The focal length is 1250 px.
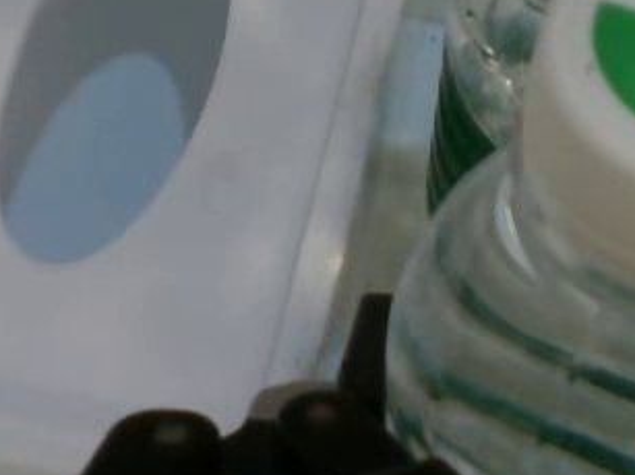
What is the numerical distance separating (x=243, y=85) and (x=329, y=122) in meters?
0.019

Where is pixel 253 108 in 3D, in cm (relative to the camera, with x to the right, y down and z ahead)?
(-1.2, -2.4, 23.5)

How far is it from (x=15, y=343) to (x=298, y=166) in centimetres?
5.9

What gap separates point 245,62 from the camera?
239mm

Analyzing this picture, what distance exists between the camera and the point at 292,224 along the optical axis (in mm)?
225

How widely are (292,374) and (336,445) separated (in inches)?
3.32

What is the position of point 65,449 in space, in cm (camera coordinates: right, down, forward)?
(-4.1, 3.5, 21.0)

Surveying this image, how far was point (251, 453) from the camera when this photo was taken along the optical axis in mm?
136

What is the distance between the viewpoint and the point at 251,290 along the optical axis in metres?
0.220

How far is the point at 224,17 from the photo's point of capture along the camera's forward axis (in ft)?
0.815

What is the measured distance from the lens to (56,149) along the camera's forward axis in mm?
320

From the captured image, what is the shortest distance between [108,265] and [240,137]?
1.34 inches

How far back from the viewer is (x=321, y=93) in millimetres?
235

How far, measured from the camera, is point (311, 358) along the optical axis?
21.4 centimetres

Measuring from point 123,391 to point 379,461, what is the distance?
0.097 metres

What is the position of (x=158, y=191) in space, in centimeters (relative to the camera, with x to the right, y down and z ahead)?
(-2.9, -0.9, 22.8)

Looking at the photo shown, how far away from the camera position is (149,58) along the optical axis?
1.070 feet

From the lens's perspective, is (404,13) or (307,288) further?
(404,13)

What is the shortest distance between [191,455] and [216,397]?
8.3cm
